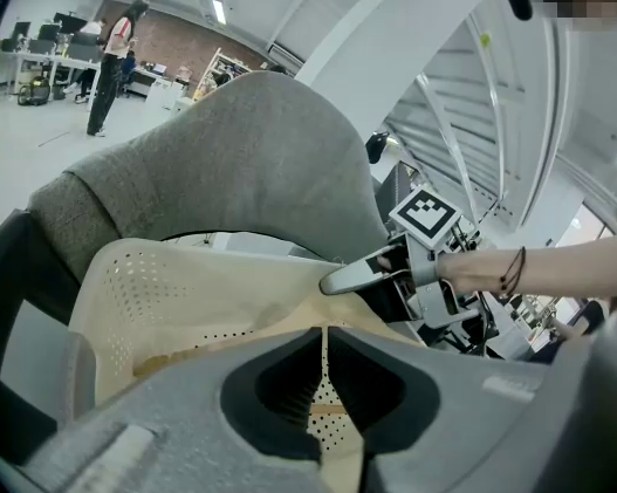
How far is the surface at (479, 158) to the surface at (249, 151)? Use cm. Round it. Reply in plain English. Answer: The vector from the surface at (479, 158) to the surface at (249, 151) has a length of 192 centimetres.
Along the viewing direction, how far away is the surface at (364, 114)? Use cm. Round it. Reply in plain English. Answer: The estimated depth of the surface at (364, 114) from the camera is 36 centimetres.
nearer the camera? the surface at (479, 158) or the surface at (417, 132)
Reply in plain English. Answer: When the surface at (479, 158) and the surface at (417, 132) are compared by distance to the camera, the closer is the surface at (417, 132).
